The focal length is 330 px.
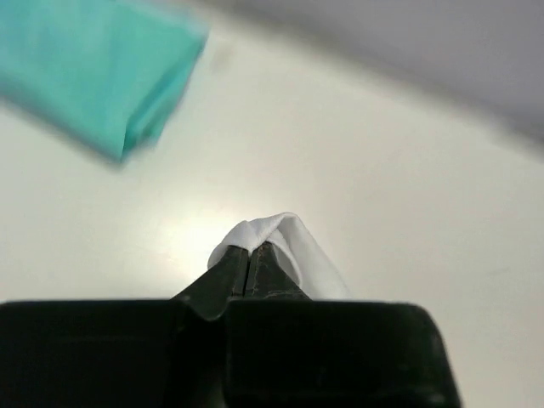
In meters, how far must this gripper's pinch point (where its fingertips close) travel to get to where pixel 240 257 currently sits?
0.036

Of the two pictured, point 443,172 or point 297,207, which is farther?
point 443,172

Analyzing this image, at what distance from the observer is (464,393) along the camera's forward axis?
405 mm

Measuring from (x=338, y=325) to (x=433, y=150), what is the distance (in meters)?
0.540

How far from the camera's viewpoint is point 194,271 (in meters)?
0.366

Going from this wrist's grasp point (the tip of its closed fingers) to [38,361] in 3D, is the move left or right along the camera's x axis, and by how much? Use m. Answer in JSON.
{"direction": "left", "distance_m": 0.016}

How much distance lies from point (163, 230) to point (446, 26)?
1.371 feet

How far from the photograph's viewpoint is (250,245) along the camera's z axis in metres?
0.130

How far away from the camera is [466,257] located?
0.462 meters

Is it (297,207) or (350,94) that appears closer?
(297,207)

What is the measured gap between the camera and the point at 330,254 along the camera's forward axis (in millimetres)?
411

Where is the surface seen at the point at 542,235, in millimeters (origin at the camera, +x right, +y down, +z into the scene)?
(429, 43, 510)

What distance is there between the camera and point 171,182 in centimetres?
38.8

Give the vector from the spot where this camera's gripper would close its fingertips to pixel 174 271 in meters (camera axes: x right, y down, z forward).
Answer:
(-0.093, 0.053, 0.212)

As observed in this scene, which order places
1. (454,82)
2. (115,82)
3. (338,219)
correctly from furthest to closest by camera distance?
(454,82) > (338,219) > (115,82)

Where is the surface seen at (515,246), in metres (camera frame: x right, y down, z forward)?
(0.371, 0.059, 0.490)

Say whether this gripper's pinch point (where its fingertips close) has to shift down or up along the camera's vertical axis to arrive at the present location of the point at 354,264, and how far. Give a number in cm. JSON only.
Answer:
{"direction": "down", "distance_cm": 5.5}

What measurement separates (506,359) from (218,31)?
588 mm

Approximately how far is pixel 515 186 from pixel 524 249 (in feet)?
0.332

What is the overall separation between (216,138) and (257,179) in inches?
2.89

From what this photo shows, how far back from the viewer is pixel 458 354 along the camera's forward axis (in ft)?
1.369

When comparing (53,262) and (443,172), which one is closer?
(53,262)

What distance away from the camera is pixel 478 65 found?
443mm

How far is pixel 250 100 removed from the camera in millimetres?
446

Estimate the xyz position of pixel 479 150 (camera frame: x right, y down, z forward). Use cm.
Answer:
(34.1, -9.1, 52.7)

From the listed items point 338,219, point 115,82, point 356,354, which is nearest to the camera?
point 356,354

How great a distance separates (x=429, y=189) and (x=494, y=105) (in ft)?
0.550
